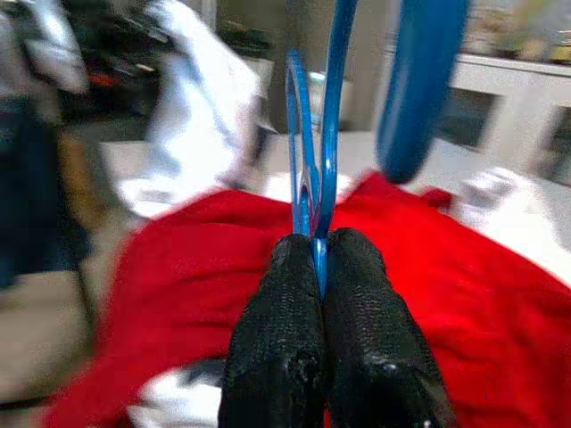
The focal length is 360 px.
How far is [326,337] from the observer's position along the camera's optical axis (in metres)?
0.067

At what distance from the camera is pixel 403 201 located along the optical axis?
1.001 feet

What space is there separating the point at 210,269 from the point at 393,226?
13.8cm

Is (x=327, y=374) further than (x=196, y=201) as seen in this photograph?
No

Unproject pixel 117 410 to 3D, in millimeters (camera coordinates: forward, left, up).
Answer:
(214, 100, -118)

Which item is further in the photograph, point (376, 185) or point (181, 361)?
point (376, 185)

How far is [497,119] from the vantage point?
0.952 m

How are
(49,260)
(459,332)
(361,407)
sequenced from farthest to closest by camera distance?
(49,260) → (459,332) → (361,407)

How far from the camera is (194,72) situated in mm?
327

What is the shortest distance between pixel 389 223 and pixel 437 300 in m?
0.077

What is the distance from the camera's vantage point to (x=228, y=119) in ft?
1.079

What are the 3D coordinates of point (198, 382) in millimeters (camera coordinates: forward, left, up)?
(195, 47, -93)

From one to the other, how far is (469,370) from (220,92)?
0.284 m

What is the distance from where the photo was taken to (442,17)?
0.054 metres

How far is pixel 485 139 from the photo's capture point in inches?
38.61

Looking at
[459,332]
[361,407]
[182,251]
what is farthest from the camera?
[182,251]

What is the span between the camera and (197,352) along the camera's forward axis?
0.217 meters

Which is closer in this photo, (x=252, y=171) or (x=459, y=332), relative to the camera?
(x=459, y=332)

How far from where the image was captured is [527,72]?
0.890 metres

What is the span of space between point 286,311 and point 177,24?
318 millimetres

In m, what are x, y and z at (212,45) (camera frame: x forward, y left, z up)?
(0.327, 0.066, 0.152)

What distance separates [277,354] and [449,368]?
15.0 centimetres
